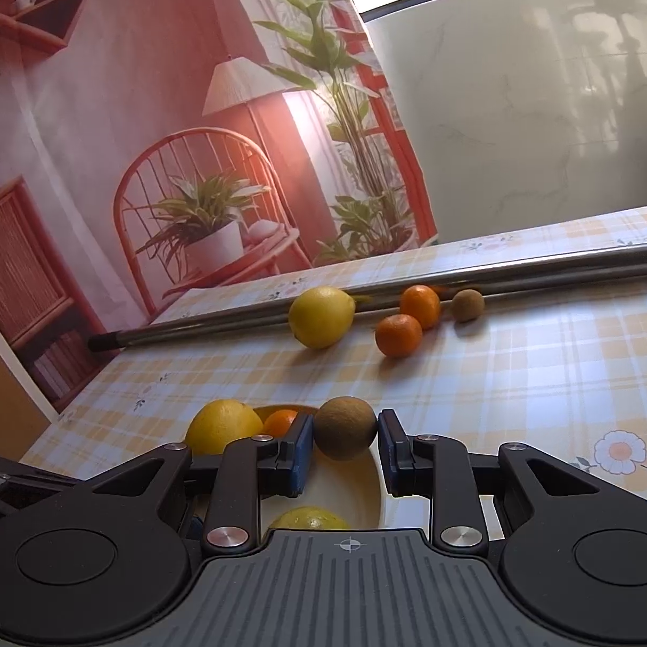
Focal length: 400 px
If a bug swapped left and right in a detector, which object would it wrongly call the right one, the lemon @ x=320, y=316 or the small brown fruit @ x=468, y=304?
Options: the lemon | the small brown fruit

the lemon

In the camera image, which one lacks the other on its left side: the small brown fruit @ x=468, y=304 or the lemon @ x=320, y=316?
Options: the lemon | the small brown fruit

the lemon

